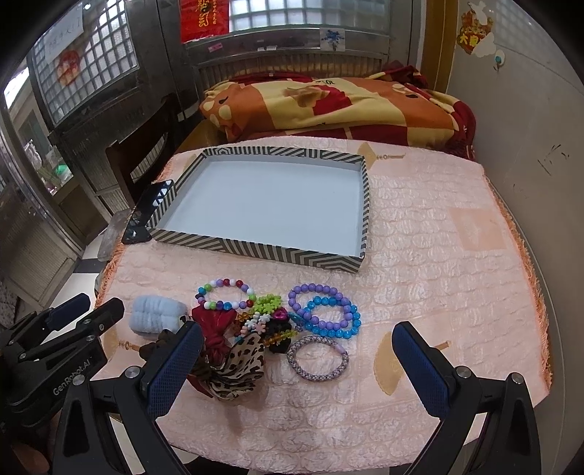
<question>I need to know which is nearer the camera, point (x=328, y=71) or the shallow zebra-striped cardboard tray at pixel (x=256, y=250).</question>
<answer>shallow zebra-striped cardboard tray at pixel (x=256, y=250)</answer>
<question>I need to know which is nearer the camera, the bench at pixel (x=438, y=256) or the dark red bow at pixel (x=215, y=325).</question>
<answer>dark red bow</answer>
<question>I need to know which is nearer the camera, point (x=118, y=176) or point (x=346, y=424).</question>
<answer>point (x=346, y=424)</answer>
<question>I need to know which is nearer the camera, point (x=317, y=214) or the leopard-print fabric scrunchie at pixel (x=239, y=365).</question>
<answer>leopard-print fabric scrunchie at pixel (x=239, y=365)</answer>
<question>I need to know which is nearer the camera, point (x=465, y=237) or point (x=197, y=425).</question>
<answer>point (x=197, y=425)</answer>
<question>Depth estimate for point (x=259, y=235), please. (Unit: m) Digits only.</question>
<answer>0.319</answer>
